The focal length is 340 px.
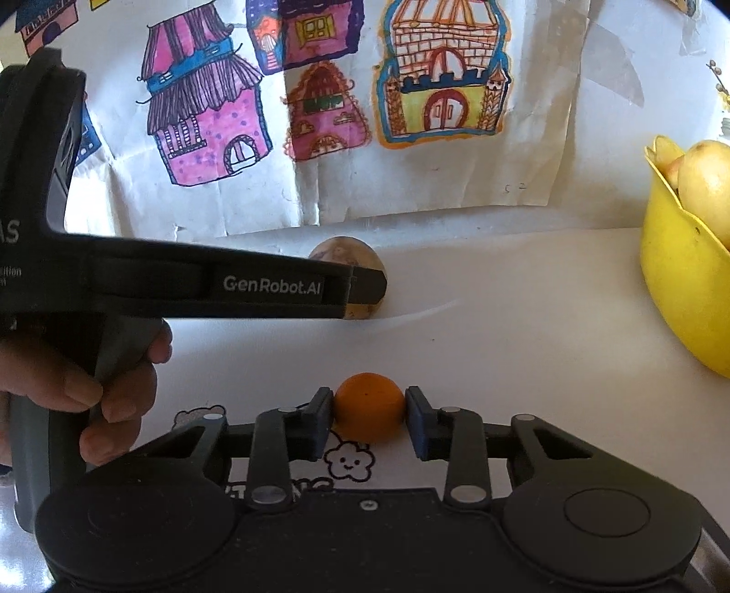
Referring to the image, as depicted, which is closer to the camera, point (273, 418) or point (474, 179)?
point (273, 418)

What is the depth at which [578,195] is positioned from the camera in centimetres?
22.8

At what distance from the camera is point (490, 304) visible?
20.8cm

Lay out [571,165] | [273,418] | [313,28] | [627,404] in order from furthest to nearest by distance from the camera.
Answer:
[571,165] → [627,404] → [313,28] → [273,418]

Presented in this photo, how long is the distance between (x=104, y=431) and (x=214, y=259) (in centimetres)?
8.6

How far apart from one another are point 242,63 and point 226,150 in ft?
0.180

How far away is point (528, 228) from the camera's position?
0.249 metres

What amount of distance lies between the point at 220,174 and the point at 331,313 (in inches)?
5.34

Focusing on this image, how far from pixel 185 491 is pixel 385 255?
0.210 metres

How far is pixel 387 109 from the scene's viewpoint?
0.550 feet

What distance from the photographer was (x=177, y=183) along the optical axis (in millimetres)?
182

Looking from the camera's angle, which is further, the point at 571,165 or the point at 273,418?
the point at 571,165

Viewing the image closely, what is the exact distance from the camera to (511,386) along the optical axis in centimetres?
17.0

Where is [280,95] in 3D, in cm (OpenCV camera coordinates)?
(-4.8, -11.9, 15.2)

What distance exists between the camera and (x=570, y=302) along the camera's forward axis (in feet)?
0.665

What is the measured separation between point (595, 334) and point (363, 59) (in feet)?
0.704

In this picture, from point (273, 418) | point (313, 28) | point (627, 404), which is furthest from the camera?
point (627, 404)

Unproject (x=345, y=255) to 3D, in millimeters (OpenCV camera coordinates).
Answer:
(-13, -33, 187)

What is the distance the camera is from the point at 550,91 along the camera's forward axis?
0.161 metres

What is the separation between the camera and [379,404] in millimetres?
132

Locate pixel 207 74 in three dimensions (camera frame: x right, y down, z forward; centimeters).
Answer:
(-8.8, -13.2, 13.7)

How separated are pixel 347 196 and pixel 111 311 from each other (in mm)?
164

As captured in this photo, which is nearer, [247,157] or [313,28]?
[313,28]
